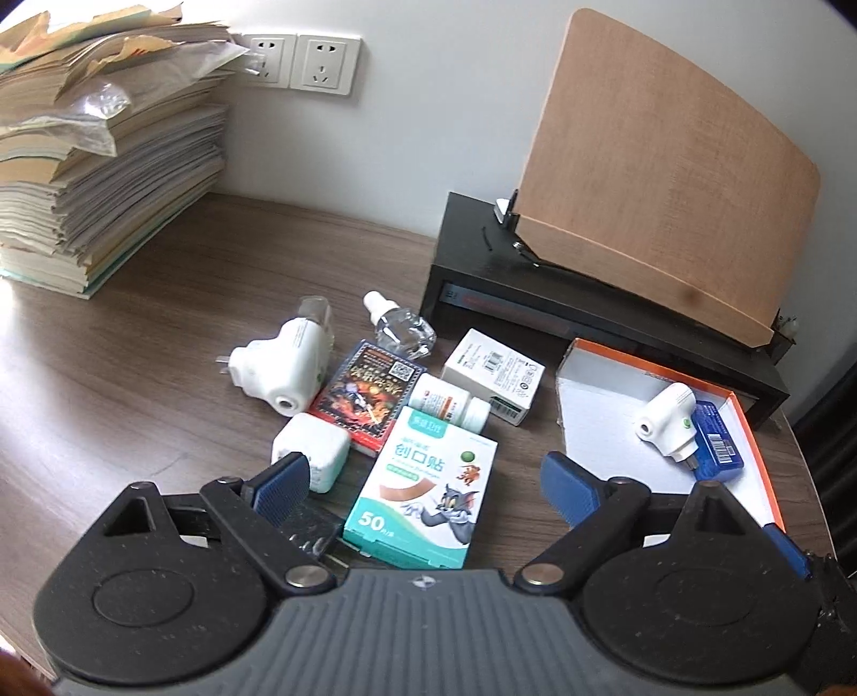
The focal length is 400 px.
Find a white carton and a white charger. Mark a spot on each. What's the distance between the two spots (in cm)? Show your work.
White carton: pixel (495, 373), depth ≈ 32.4 cm
White charger: pixel (325, 443), depth ≈ 23.4 cm
Offset across the image ≈ 12.4 cm
Depth offset = 32.4 - 23.4 = 9.0 cm
Straight-line distance = √(offset across the image² + depth offset²) = √(12.4² + 9.0²) = 15.3 cm
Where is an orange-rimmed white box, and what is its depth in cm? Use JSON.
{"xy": [605, 385], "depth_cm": 36.8}
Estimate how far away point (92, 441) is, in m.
0.211
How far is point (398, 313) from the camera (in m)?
0.345
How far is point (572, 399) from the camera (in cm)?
35.9
